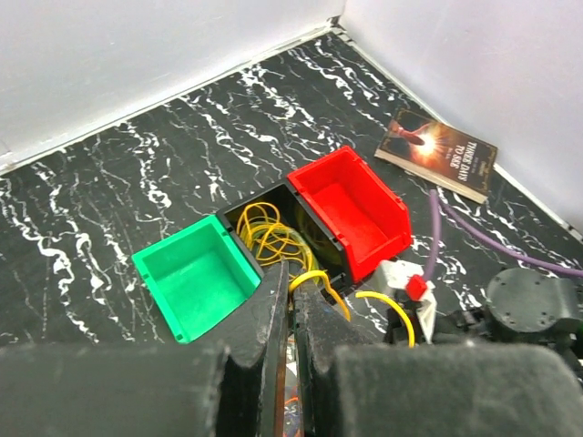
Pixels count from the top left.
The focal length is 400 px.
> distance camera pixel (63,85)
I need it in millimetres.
Pixel (63,85) sits about 618 millimetres away.
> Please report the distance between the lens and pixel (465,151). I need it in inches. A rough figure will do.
Depth: 29 inches.
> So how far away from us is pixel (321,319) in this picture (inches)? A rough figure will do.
I'd say 4 inches.
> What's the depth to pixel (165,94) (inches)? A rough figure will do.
Approximately 29 inches.
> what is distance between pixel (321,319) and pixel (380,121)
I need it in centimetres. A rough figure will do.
Around 73 centimetres.
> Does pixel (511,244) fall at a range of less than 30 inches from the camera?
Yep.
